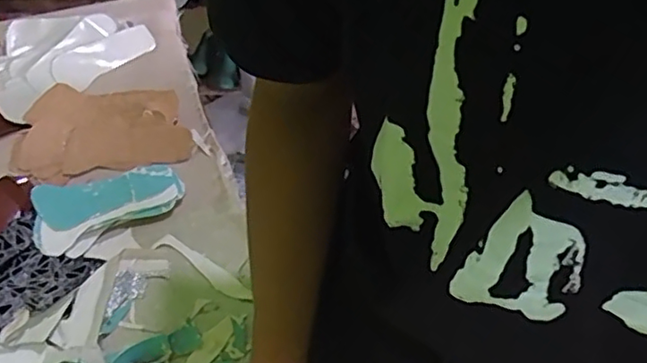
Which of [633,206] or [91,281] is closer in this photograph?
[633,206]

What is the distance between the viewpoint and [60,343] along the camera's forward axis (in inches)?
24.32

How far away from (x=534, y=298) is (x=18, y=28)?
873 mm

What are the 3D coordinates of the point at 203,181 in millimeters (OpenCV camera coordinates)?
(-156, -1, 778)

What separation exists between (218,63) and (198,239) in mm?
959

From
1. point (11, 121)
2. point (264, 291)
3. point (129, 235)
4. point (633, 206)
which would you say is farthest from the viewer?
point (11, 121)

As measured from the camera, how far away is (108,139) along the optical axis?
0.800 m

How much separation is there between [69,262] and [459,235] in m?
0.513

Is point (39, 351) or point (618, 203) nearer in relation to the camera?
point (618, 203)

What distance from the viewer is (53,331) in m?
0.623

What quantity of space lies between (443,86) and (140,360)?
1.568 ft

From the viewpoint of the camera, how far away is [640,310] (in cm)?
29.6

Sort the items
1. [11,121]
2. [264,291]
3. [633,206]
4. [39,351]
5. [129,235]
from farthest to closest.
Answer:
[11,121] → [129,235] → [39,351] → [264,291] → [633,206]

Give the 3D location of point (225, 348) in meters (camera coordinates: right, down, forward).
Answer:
(-0.103, 0.176, 0.633)

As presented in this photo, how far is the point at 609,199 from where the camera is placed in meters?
0.244

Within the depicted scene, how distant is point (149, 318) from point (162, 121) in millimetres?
291

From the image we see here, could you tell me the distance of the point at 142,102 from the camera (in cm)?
82.6

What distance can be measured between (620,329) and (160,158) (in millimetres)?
643

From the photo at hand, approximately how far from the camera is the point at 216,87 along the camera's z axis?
1.581 metres

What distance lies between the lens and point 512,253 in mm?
281

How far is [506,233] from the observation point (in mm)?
282

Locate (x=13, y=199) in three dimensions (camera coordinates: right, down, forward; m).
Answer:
(-0.374, 0.022, 0.716)

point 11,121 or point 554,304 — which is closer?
point 554,304
